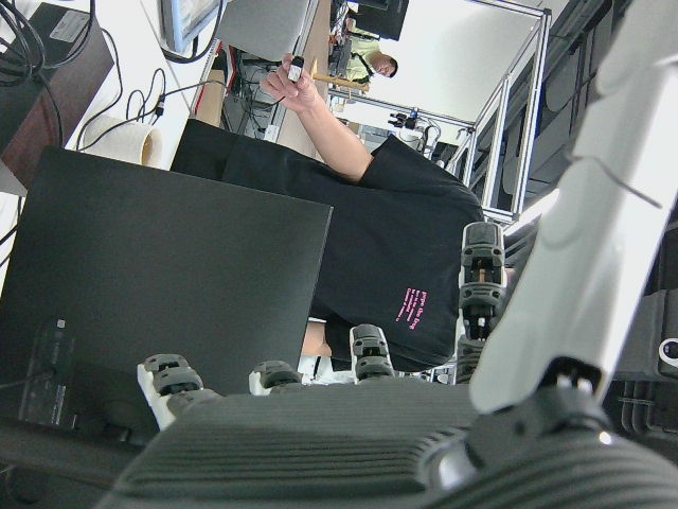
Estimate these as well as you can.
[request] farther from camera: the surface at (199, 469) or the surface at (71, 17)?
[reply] It would be the surface at (71, 17).
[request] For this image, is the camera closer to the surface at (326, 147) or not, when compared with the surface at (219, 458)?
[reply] no
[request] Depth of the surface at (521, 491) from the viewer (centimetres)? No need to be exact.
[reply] I'd say 6 cm.
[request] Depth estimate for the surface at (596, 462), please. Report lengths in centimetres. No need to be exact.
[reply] It's 6 cm away.
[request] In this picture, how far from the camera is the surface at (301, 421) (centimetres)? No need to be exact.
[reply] The camera is 9 cm from the surface at (301, 421).
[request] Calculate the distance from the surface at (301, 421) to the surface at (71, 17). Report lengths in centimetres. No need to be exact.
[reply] I'd say 68 cm.
